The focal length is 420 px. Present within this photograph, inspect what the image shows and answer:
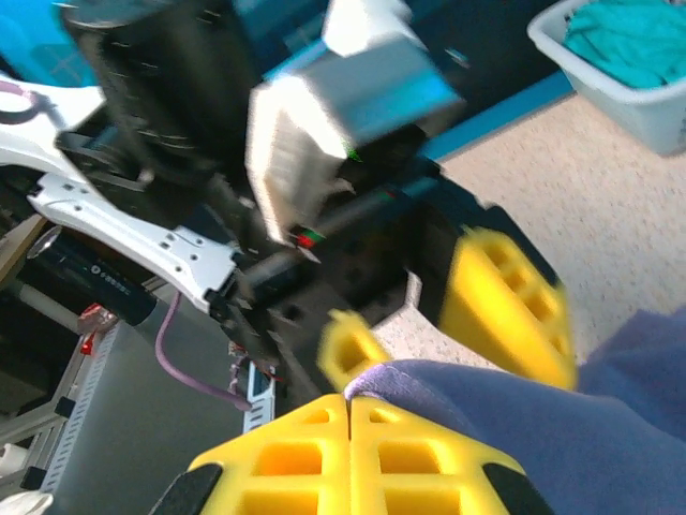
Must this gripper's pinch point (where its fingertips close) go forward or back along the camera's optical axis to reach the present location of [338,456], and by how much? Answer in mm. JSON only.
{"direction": "back", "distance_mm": 28}

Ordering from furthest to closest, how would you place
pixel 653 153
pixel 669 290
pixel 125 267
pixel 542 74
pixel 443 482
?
pixel 125 267, pixel 542 74, pixel 653 153, pixel 669 290, pixel 443 482

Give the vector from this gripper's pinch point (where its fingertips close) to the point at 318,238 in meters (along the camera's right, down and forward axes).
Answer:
(-0.010, -0.043, 0.052)

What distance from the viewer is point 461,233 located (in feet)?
0.500

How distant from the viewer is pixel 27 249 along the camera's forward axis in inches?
66.38

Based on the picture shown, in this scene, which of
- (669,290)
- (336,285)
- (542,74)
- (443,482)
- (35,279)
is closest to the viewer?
(443,482)

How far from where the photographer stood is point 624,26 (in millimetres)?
451

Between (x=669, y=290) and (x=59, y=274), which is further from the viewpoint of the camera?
(x=59, y=274)

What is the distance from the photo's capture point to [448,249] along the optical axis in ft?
0.529

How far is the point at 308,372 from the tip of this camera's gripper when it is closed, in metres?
0.032

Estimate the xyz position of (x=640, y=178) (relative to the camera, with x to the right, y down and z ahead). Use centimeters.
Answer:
(30.6, -8.6, 43.0)

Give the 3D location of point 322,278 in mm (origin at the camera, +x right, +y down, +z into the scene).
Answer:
(-8, 6, 149)

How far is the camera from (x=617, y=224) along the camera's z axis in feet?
1.344

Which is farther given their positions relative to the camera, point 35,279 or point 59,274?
point 35,279

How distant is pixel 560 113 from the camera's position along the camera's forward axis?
0.556m

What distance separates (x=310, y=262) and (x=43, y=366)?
8.754 ft

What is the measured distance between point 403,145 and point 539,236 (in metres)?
0.377

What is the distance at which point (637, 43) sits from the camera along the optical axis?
441 millimetres

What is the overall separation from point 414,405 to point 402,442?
0.067 ft

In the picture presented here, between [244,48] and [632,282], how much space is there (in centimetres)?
37.1

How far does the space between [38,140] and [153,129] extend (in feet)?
0.568

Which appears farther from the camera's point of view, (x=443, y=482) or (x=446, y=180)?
(x=446, y=180)

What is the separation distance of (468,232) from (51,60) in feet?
2.055

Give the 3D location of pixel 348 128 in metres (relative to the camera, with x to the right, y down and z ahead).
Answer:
(0.001, -0.029, 0.093)

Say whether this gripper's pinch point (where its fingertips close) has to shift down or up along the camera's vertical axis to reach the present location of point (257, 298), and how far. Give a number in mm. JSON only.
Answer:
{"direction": "up", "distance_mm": 22}

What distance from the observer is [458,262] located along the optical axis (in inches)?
6.26

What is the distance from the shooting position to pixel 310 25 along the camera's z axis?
1.843 ft
